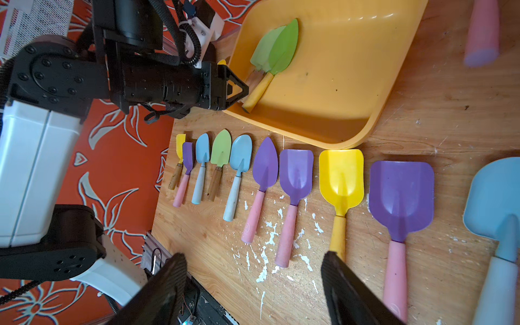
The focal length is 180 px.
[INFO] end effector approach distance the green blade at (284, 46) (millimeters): 417
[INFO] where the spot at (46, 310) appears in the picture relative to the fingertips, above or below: below
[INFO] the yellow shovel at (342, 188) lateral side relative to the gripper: right
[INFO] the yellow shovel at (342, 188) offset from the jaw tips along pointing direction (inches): 7.4
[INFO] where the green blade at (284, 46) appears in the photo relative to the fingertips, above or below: above
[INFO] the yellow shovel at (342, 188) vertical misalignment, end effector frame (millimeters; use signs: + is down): +89
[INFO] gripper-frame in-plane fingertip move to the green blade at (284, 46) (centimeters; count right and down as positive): +6.5, -11.5
